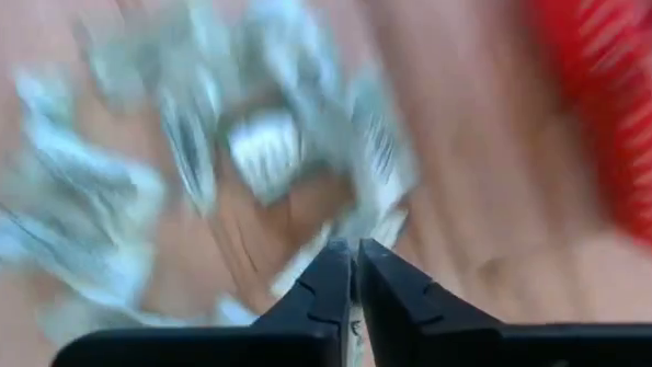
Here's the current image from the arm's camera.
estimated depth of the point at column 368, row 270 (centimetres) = 8.8
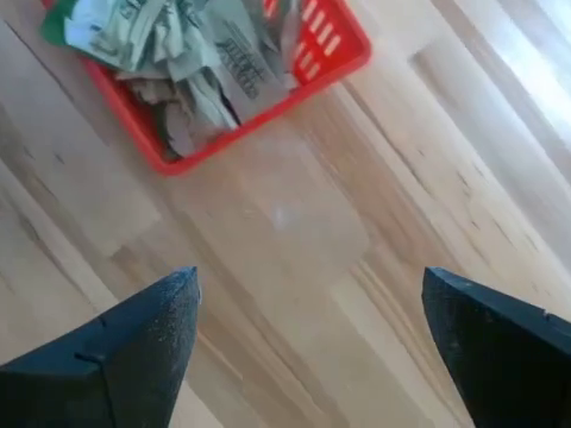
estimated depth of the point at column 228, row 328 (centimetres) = 20.4
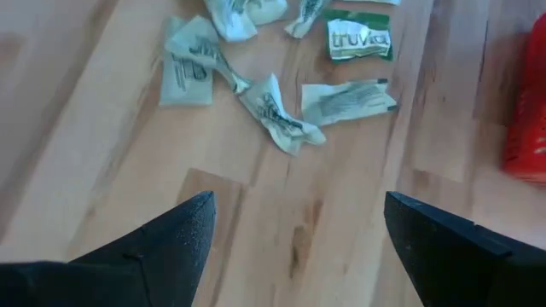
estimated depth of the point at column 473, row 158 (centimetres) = 18.9
